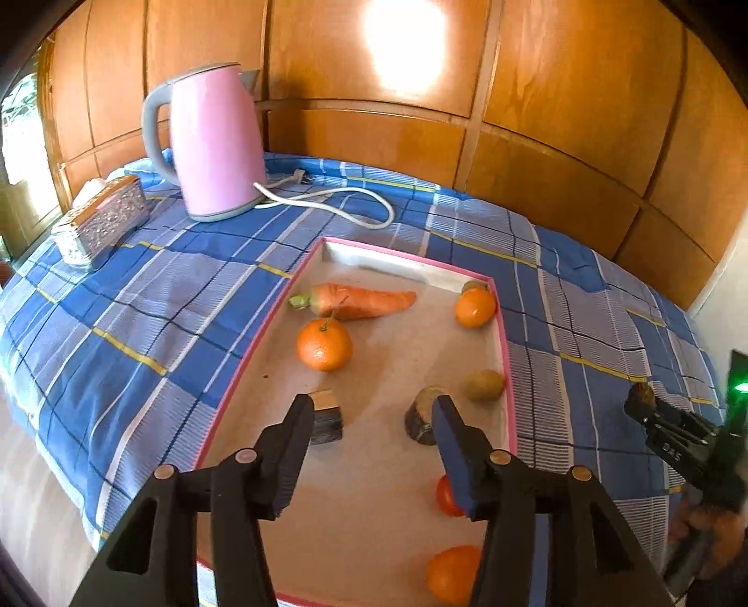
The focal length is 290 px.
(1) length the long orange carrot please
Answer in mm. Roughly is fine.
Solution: 104 mm
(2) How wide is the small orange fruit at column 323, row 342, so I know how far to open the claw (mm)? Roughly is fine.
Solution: 39 mm
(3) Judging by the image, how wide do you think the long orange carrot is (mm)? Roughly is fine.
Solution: 27 mm
